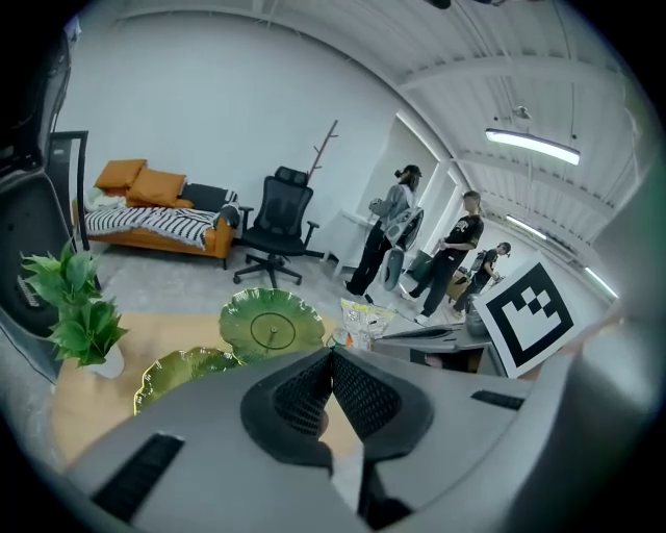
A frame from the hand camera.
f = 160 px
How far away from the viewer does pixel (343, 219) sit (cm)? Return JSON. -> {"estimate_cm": 208}
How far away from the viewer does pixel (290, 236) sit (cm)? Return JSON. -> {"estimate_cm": 154}
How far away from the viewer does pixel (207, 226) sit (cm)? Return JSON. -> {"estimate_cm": 112}
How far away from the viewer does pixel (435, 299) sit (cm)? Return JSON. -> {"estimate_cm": 185}
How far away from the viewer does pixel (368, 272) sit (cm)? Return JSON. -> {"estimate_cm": 175}
